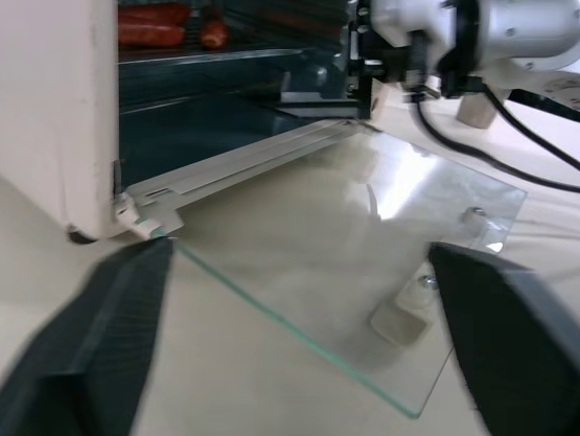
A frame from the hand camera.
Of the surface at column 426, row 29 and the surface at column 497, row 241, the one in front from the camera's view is the surface at column 426, row 29.
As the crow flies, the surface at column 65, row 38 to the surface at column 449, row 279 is 6.0 inches.
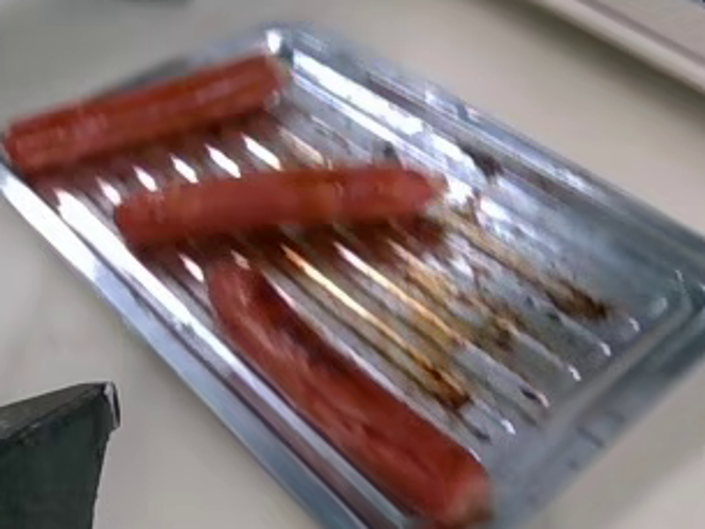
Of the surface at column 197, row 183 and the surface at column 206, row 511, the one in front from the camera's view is the surface at column 206, row 511.
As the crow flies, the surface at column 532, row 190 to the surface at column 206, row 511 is 6.0 inches.
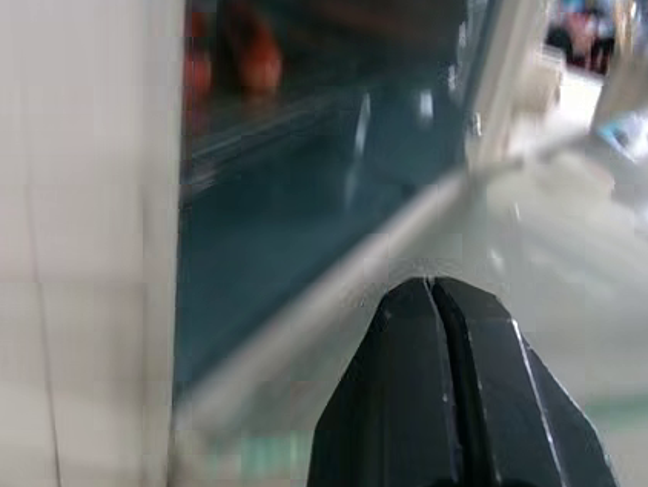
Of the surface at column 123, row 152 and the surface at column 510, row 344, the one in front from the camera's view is the surface at column 510, row 344.
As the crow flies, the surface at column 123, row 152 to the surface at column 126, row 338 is 1.6 inches.
